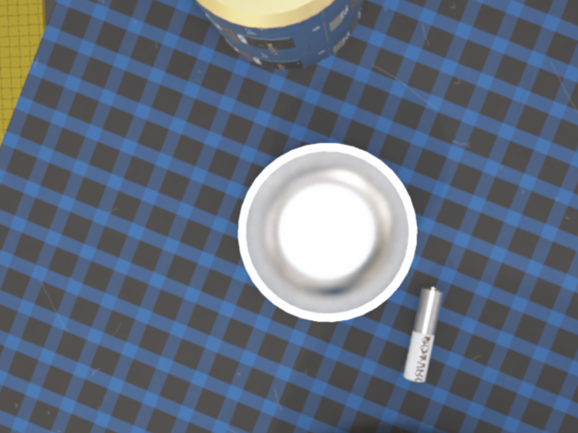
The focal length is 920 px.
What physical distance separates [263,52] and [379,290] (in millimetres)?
121

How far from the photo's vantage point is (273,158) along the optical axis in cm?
44.5

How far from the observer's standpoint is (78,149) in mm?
452

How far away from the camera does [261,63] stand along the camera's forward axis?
0.435m

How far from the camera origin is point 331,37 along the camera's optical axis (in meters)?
0.396

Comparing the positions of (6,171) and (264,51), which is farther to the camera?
(6,171)

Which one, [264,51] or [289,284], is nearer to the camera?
[264,51]

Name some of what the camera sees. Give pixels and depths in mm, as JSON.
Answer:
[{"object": "battery", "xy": [423, 334], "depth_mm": 430}, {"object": "bowl", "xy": [327, 232], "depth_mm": 440}]

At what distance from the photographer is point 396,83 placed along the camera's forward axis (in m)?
0.441

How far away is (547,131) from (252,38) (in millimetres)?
157

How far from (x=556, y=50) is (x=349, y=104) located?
10.1 cm

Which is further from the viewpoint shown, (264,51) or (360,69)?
(360,69)

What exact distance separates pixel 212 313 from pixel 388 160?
11.3cm

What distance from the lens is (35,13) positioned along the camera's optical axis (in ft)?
4.018

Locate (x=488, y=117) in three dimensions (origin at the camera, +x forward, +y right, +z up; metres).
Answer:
(0.437, 0.095, 0.047)

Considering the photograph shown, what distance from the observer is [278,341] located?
0.446m

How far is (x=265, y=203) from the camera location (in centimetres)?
43.5

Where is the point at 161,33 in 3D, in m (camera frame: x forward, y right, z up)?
(0.449, -0.062, 0.089)
